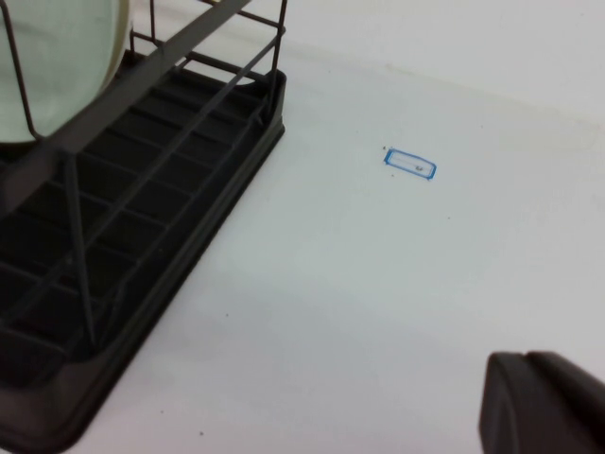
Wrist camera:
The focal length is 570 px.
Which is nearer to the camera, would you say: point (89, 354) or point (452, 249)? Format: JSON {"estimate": "point (89, 354)"}
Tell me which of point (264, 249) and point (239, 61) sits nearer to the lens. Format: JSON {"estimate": "point (264, 249)"}
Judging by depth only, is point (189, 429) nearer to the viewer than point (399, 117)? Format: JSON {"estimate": true}
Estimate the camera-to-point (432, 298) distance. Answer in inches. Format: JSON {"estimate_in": 14}
